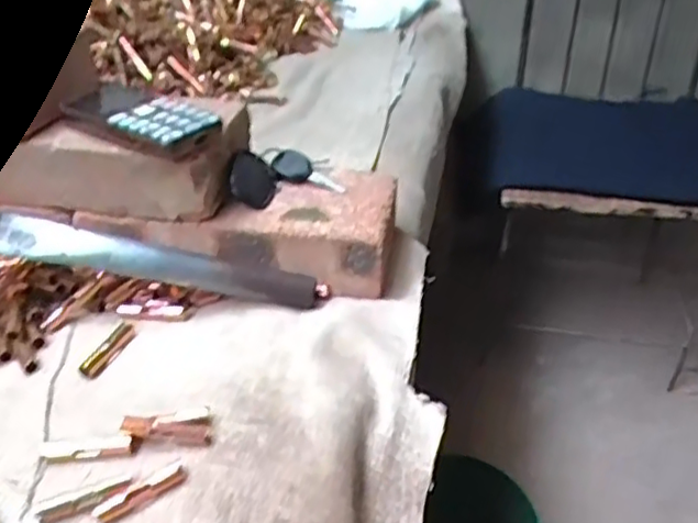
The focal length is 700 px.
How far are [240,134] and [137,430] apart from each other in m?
0.246

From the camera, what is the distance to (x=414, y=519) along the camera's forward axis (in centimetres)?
40.5

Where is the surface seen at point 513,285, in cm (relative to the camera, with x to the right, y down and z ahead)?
(32.1, 4.6, 135.2)

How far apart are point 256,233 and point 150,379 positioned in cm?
12.5

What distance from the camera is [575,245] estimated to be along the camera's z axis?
1.425m

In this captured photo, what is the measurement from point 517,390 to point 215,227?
774 millimetres

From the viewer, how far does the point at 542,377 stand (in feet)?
3.717

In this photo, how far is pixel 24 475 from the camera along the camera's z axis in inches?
14.20

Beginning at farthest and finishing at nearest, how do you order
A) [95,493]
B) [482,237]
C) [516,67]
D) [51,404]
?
[482,237] → [516,67] → [51,404] → [95,493]

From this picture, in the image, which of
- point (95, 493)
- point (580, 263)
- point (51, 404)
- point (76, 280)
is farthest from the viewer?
point (580, 263)

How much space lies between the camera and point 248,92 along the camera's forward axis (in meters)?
0.783

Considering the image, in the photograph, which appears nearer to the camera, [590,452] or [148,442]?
[148,442]

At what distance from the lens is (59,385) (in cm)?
41.8

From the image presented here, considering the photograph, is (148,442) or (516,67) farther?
(516,67)

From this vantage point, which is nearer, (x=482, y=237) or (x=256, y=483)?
(x=256, y=483)

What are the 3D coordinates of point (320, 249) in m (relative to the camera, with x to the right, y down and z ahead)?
(-0.020, -0.008, 0.479)

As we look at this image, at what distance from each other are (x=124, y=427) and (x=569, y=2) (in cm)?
68.0

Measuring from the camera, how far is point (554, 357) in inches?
44.70

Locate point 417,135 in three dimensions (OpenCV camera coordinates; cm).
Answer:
(6.8, -12.6, 69.7)

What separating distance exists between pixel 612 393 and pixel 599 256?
1.360 ft

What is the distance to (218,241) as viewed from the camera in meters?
0.491

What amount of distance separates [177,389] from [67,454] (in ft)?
0.225

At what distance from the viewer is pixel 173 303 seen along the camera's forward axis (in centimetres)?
48.0
